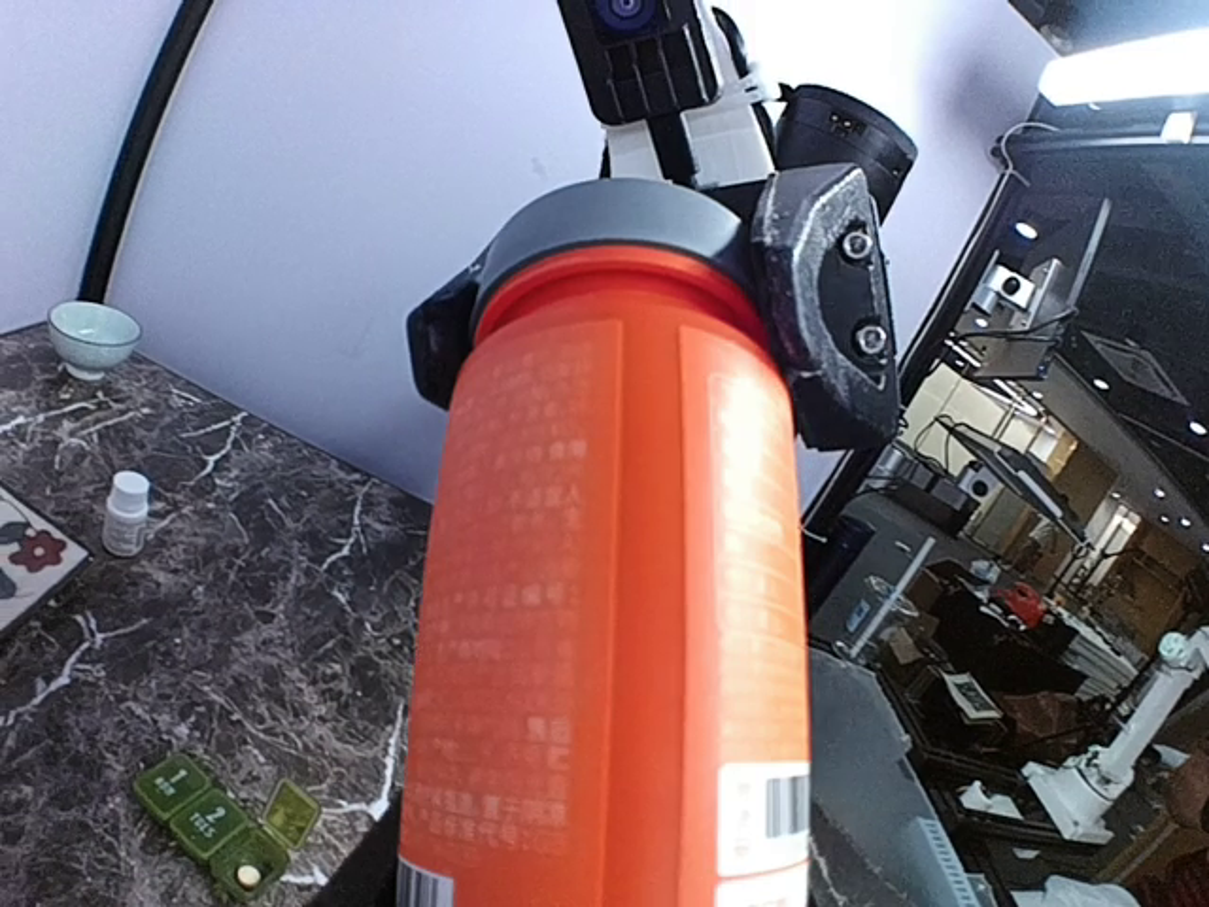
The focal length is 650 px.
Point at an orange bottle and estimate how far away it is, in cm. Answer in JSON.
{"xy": [611, 745], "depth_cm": 5.6}
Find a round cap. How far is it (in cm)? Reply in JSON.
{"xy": [133, 486], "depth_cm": 39.1}
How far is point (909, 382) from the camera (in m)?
0.752
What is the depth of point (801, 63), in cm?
62.9
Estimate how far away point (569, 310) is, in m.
0.084
